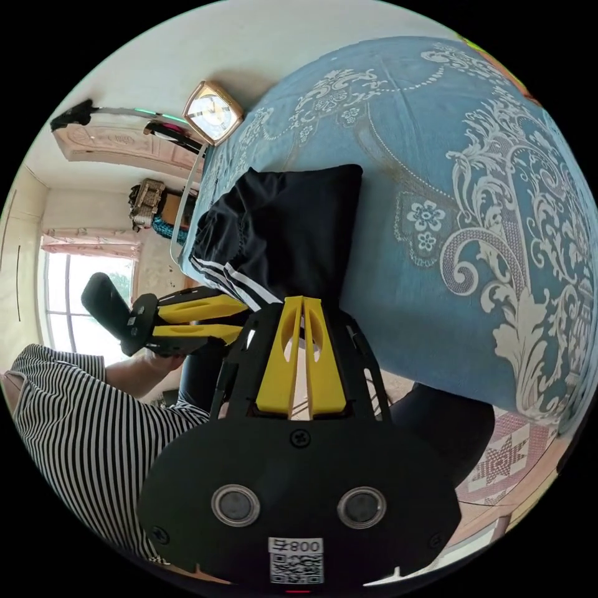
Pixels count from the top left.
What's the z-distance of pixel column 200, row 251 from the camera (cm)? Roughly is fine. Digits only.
74
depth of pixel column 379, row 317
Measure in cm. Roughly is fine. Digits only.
24
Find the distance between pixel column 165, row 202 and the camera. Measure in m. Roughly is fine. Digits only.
2.23
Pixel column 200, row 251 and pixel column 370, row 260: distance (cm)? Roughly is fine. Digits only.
80
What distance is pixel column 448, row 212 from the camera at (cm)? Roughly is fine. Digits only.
17
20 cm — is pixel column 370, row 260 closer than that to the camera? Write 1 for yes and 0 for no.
0
